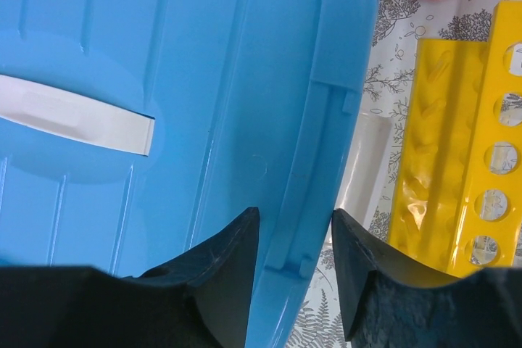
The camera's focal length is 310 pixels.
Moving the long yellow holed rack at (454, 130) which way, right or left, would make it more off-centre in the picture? right
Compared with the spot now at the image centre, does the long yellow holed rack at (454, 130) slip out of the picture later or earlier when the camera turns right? later
